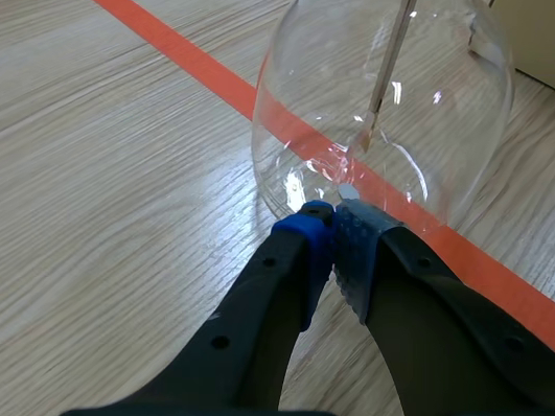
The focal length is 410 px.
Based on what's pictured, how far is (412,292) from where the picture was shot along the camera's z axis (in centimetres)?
8.6

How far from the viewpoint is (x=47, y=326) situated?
15.5 centimetres

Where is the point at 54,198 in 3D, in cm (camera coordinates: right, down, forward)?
(-9.9, -0.4, 18.8)

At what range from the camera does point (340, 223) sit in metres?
0.120

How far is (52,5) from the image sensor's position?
276mm

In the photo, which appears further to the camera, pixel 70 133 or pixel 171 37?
pixel 171 37

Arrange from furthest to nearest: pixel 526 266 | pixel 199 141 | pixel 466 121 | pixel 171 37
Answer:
pixel 171 37 → pixel 199 141 → pixel 526 266 → pixel 466 121

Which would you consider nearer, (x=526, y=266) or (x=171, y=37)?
(x=526, y=266)

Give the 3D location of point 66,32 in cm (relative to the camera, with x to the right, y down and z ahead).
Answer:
(-13.1, -10.9, 25.9)

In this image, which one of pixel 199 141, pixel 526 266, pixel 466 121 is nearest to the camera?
pixel 466 121

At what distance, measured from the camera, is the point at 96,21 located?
0.268 meters

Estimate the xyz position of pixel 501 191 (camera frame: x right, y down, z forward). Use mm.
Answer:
(112, -8, 198)

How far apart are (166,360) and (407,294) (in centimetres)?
9.8

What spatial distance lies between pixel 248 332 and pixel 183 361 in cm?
1.1

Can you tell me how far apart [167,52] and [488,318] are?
237mm

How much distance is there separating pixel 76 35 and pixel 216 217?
0.165 metres

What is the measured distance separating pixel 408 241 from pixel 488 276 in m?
0.098

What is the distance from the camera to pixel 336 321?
0.159 m

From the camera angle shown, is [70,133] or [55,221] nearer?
[55,221]

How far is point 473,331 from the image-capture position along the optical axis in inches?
2.68

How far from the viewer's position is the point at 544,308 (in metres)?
0.163

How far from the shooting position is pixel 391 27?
0.115 m

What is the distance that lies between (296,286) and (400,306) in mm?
25
